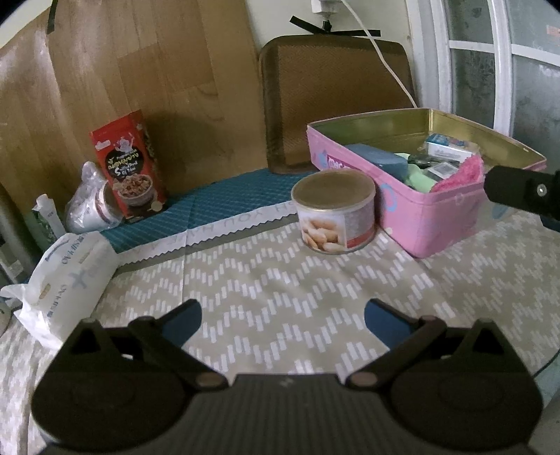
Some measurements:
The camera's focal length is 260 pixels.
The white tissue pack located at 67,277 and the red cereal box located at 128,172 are 21.5 cm apart.
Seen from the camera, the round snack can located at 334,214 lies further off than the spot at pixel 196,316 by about 10.3 cm.
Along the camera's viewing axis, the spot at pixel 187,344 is 19.4 cm out.
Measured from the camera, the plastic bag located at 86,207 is 37.9 cm away.
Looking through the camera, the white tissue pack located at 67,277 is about 21.5 cm away.
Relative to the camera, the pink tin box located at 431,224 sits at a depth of 20.4 cm.
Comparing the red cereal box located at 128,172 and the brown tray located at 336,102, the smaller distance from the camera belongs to the red cereal box.
